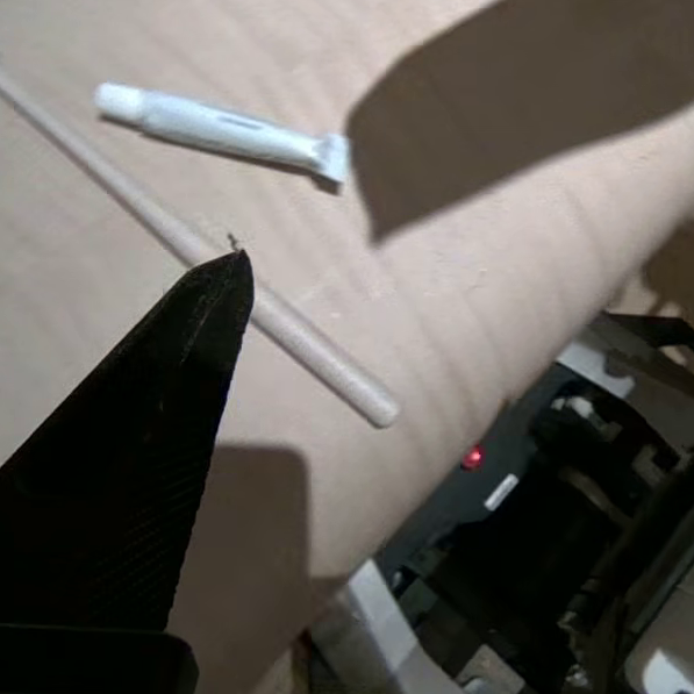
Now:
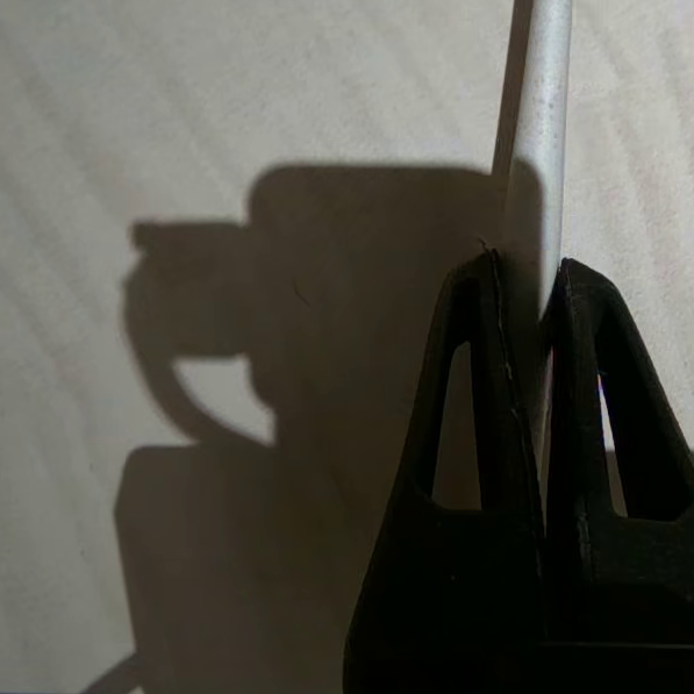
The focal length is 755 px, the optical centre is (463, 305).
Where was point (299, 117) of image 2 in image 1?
[51, 176]
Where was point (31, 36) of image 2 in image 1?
out of view
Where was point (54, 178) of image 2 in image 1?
out of view
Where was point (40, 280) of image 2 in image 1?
out of view
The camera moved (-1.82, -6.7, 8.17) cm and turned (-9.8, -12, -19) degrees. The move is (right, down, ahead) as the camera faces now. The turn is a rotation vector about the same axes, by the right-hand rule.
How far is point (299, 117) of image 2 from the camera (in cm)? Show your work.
Same point in image 1: (51, 176)
Lens distortion: small
With the camera's turn undone = (51, 176) rotated by (9.8, 12, 19) degrees = (300, -45)
Disparity in y = -45 - 117 = -162 px
Pixels from centre = -45 - 305 = -350 px
Depth = (focal length * move down - pixels from centre * move ahead) / disparity = (755 * (-6.7) - (-350) * 8.17) / (-162) = (-5058.5 - (-2859.5)) / (-162) = -2199 / (-162) = 13.6 cm
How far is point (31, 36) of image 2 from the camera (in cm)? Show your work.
Same point in image 1: out of view, so can't triangulate
Depth ~ 12.6 cm
